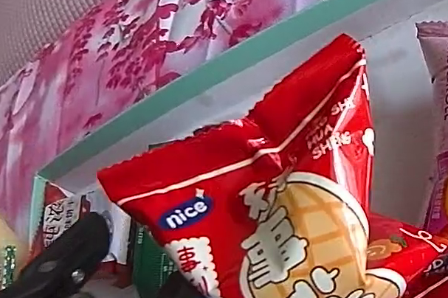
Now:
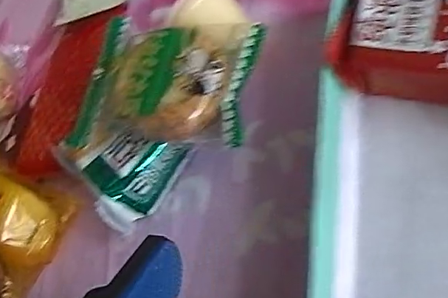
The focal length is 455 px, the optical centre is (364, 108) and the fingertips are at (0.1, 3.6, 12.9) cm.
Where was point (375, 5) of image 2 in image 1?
[51, 214]
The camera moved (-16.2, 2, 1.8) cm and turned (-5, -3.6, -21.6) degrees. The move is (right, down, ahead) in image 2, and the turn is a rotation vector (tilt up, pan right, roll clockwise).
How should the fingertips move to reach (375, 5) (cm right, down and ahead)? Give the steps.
In image 1: (51, 214)
Lens distortion: too large to triangulate
Depth ≈ 18.7 cm
Right of the camera = (x - centre x) · depth / focal length = (375 - 364) · 18.7 / 455 = 0.5 cm
Down from the camera = (y - centre y) · depth / focal length = (5 - 108) · 18.7 / 455 = -4.2 cm
From the fingertips = (right, down, depth) - fingertips = (0.5, -4.2, 18.7) - (0.1, 3.6, 12.9) = (0.4, -7.8, 5.8) cm
Would the fingertips close on that exact spot? no
